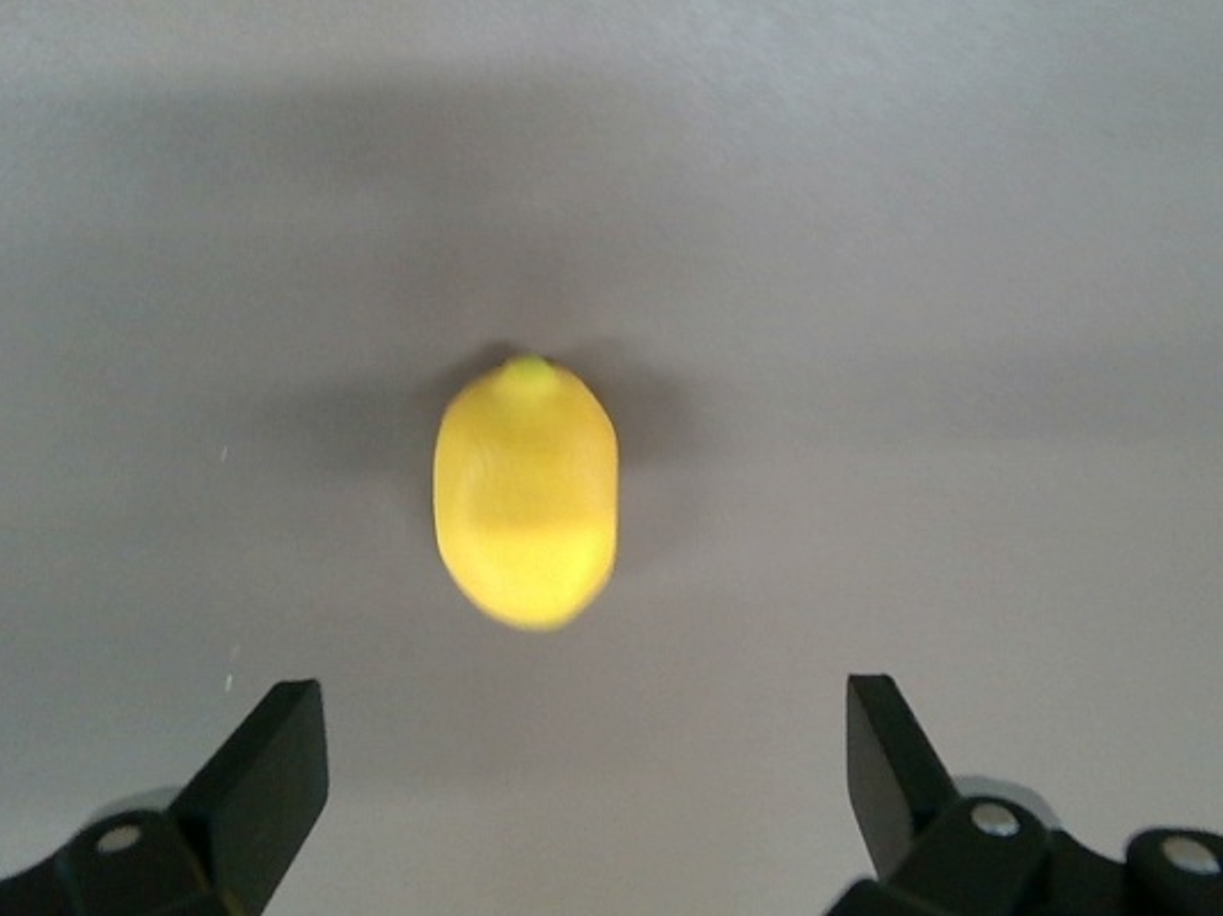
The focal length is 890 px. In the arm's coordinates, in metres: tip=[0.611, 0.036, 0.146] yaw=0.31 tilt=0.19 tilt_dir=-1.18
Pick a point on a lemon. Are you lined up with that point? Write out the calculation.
Lemon: at (523, 491)
Where the gripper would land: (599, 450)
Offset right in the picture ≈ -0.023 m
Offset up in the picture ≈ -0.006 m
Picture right, in the arm's axes = (cos(yaw), sin(yaw)) = (cos(0.31), sin(0.31)) = (0.952, 0.305)
Picture up, in the arm's axes = (-sin(yaw), cos(yaw)) = (-0.305, 0.952)
Move = offset right × picture right + offset up × picture up = -0.023 × (0.952, 0.305) + (-0.006) × (-0.305, 0.952) = (-0.020, -0.013) m
New position = tip + move = (0.611, 0.036) + (-0.020, -0.013) = (0.591, 0.023) m
Length of the move = √((-0.020)² + (-0.013)²) = 0.024 m
Lined up (within 0.02 m)? 0.024 ≥ 0.02, so no
